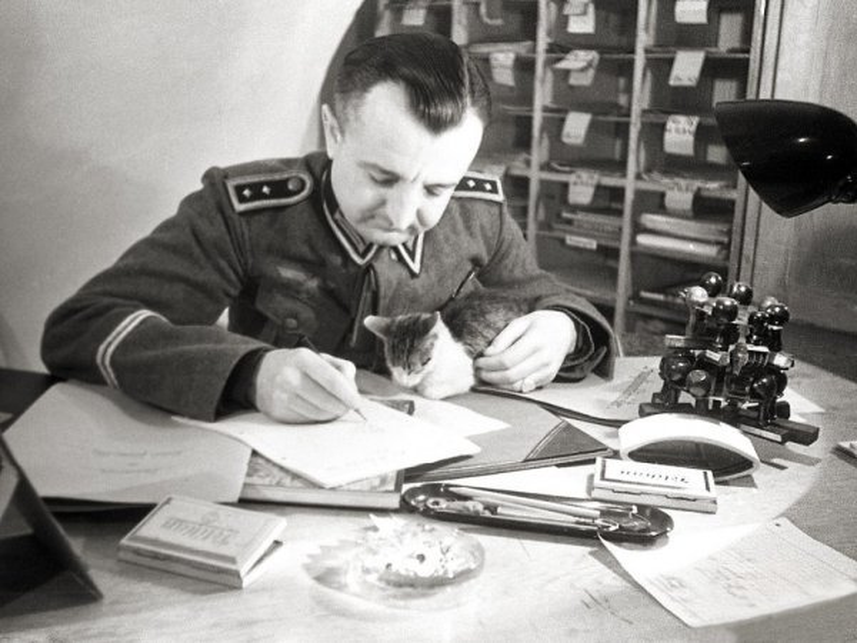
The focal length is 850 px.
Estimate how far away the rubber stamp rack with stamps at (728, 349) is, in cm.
84.0
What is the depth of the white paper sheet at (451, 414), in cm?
85.7
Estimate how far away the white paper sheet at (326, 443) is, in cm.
74.6
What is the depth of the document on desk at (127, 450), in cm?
70.4
